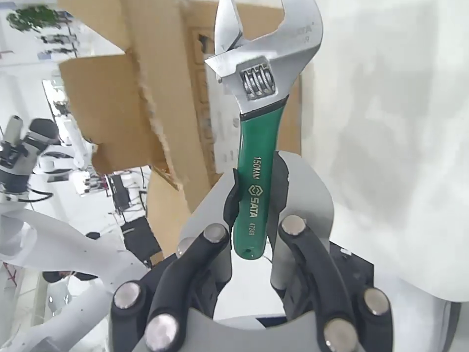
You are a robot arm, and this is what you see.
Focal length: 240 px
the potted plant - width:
0.5 m.
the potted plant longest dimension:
1.1 m.
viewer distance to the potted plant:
4.3 m.
